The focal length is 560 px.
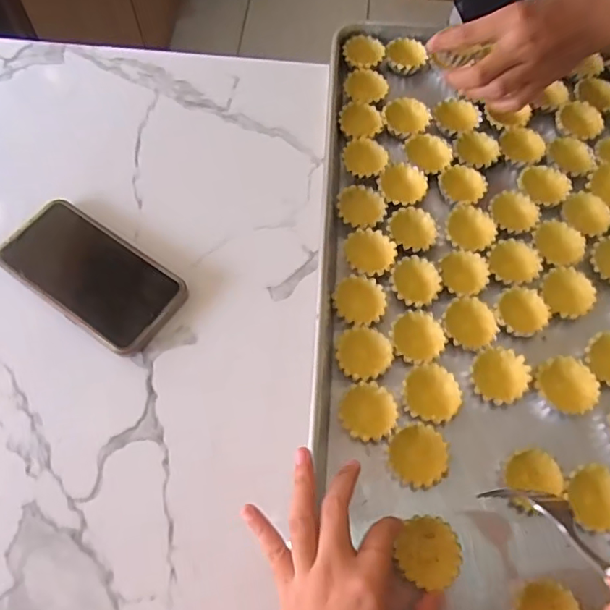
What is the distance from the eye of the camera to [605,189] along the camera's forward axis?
1.696 ft

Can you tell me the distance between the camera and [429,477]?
1.307 ft

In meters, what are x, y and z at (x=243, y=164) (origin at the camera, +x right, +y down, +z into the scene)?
(-0.060, -0.136, 0.541)

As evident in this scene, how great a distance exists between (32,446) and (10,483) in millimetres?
29

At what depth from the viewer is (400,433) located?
41.3 centimetres

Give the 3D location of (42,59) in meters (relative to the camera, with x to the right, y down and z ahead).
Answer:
(-0.276, -0.258, 0.586)

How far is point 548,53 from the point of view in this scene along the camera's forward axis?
1.526 ft

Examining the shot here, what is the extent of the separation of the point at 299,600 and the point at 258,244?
0.289 m

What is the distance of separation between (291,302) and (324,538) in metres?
0.199

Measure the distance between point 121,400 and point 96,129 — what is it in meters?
0.281

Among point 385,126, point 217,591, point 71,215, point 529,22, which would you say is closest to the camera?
point 217,591

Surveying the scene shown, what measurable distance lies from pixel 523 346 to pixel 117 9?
49.47 inches

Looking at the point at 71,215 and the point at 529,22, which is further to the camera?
the point at 71,215

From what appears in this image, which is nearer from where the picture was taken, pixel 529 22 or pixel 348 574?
pixel 348 574

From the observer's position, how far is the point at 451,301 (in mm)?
462

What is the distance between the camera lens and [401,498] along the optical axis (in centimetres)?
40.7

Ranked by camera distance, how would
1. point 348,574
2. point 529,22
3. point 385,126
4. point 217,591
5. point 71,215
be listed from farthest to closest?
point 385,126, point 71,215, point 529,22, point 217,591, point 348,574

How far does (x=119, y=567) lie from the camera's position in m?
0.387

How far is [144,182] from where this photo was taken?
0.528 metres

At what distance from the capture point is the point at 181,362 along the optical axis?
1.484ft

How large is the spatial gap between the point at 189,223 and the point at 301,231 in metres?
0.103

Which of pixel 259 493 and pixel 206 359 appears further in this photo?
pixel 206 359

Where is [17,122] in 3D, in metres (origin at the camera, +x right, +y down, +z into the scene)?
(-0.285, -0.181, 0.554)
